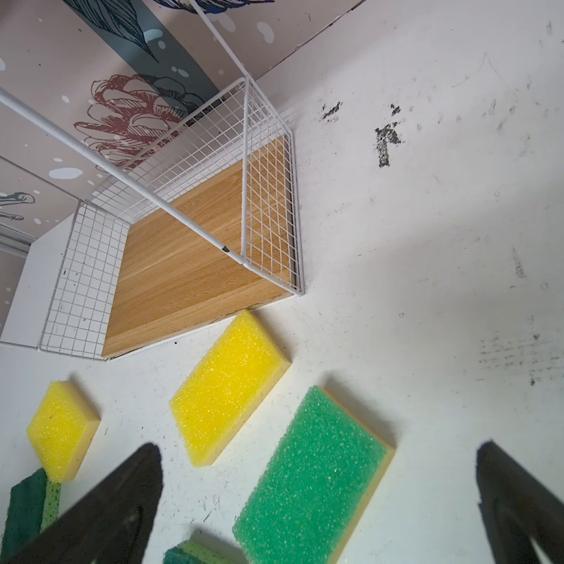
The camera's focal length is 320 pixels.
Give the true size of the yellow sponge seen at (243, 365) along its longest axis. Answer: 116 millimeters
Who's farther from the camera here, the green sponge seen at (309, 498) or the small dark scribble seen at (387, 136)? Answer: The small dark scribble
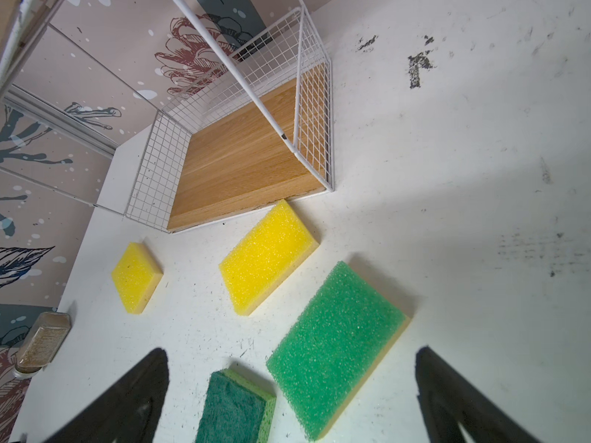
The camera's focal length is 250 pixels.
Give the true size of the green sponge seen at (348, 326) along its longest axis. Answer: 112 millimeters
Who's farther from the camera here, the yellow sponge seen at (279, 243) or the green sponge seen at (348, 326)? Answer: The yellow sponge
